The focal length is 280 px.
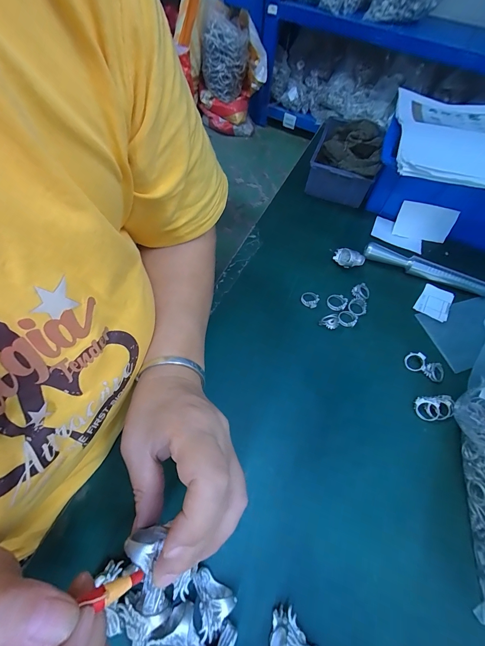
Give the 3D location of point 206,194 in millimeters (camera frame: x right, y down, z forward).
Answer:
(-29, -104, 231)

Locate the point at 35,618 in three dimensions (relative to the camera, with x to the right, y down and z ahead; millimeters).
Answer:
(-79, 114, 109)

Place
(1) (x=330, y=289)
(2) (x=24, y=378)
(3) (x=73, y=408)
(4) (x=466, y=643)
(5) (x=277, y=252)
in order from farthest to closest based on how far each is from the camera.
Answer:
(5) (x=277, y=252) → (1) (x=330, y=289) → (4) (x=466, y=643) → (3) (x=73, y=408) → (2) (x=24, y=378)

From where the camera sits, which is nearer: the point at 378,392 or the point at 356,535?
the point at 356,535

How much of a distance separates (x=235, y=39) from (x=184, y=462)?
8.826 feet

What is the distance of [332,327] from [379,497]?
0.569ft

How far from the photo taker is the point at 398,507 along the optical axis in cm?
25.4

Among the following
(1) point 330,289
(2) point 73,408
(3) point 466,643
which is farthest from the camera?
(1) point 330,289

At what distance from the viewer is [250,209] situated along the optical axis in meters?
1.559

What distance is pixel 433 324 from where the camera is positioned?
0.349 metres

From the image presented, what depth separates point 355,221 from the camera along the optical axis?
1.407ft

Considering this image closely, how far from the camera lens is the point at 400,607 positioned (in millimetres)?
222

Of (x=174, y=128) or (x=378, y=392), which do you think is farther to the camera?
(x=378, y=392)

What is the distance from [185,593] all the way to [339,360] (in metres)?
0.245

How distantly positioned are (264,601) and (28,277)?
0.913ft

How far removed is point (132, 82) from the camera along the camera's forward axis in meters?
0.136

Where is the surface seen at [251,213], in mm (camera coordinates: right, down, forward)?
(51, -595, 1552)

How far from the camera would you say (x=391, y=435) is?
0.288 metres

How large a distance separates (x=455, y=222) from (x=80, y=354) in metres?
0.481

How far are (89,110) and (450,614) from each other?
1.346 ft

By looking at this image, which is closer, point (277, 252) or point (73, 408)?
point (73, 408)

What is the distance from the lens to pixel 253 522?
24.7 cm

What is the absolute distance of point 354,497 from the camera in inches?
10.11
